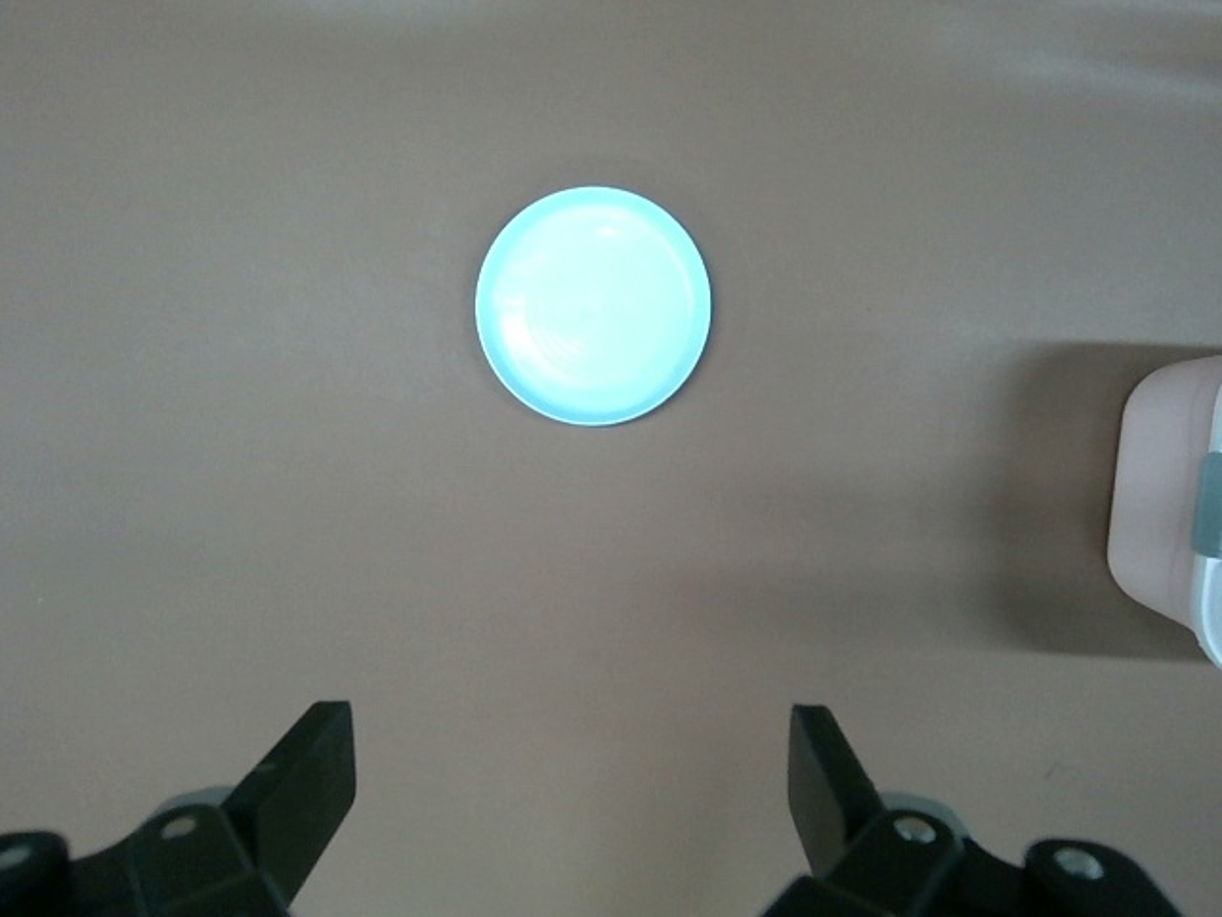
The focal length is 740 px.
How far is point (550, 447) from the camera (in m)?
0.610
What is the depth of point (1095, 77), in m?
0.572
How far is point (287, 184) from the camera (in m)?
0.595
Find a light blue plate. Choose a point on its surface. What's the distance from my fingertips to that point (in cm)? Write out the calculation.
Where the fingertips would meet: at (570, 746), depth ~ 16.4 cm
Light blue plate: at (592, 295), depth ~ 58.8 cm
Ahead = object depth - fingertip depth = 58.8 - 16.4 = 42.4 cm
Right of the fingertips ~ -0.9 cm
Down from the fingertips ~ -19.8 cm
Total distance = sqrt(ahead**2 + right**2 + down**2) = sqrt(42.4**2 + (-0.9)**2 + (-19.8)**2) = 46.8 cm
